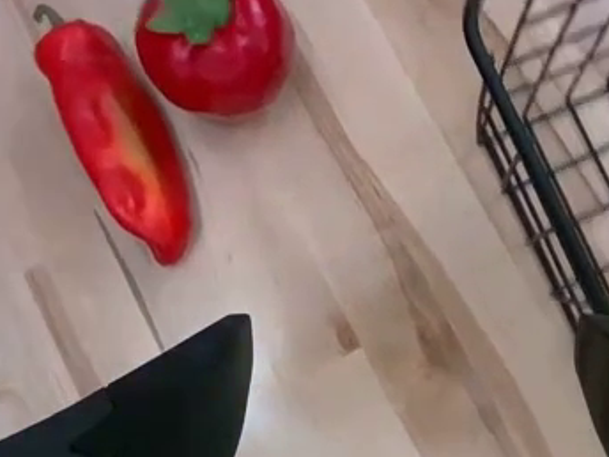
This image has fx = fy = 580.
(1) If this photo were mirrored left-to-right, would the tomato at pixel (213,32) appear on the left or right of the pepper at pixel (119,133)?
Solution: left
(2) Suppose the pepper at pixel (119,133) is dragged straight away from the tomato at pixel (213,32). Which way does it move in the camera's view, left or right?
Solution: left
(3) Reading the photo as a north-up map, which of the tomato at pixel (213,32) or the pepper at pixel (119,133) would you reach first when walking in from its northern edge?
Solution: the tomato
